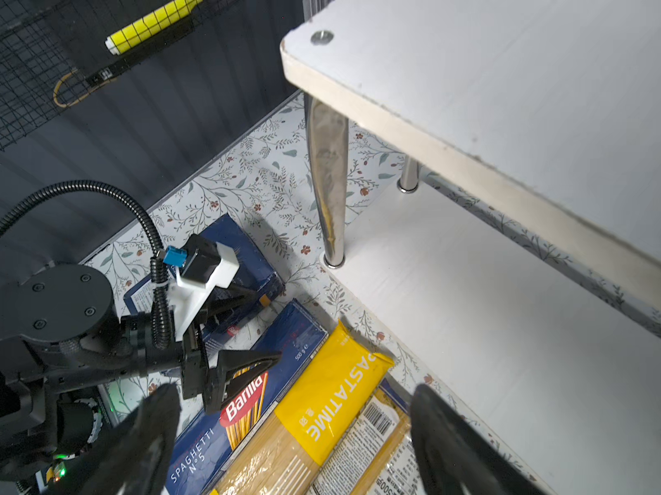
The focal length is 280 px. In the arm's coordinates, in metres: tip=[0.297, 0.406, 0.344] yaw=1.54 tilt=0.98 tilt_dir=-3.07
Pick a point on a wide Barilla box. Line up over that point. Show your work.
Wide Barilla box: at (216, 435)
Spot straight below the gripper: (327, 402)
Gap right in the image ≈ -0.141 m
Gap up in the image ≈ -0.033 m
Image right, in the arm's axes = (cos(yaw), sin(yaw)) = (cos(1.54), sin(1.54)) = (0.031, 1.000)
Image up, in the arm's axes = (-sin(yaw), cos(yaw)) = (-1.000, 0.031)
Move = gap right × image right + gap up × image up = -0.141 × (0.031, 1.000) + (-0.033) × (-1.000, 0.031) = (0.029, -0.142) m
Target = tip + move = (0.297, 0.406) + (0.029, -0.142) = (0.326, 0.264) m
Length of the move = √(0.029² + (-0.142)²) = 0.145 m
Lined up to begin with (within 0.02 m)? 0.145 ≥ 0.02, so no
